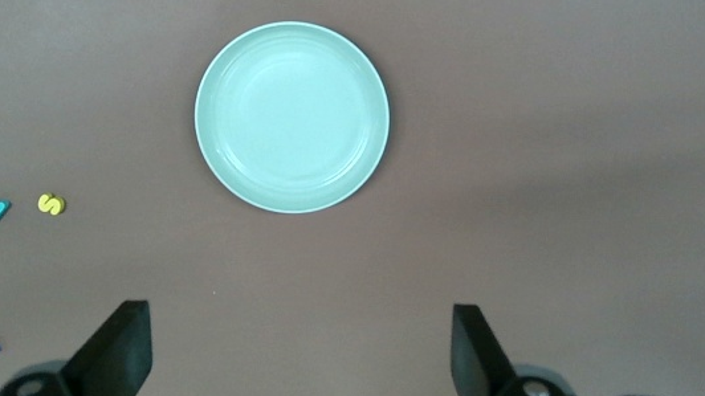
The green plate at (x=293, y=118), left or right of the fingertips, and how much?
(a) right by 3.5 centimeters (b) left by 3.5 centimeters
(b) left by 3.5 centimeters
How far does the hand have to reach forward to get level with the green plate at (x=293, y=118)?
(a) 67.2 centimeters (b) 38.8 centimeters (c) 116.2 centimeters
(b) 38.8 centimeters
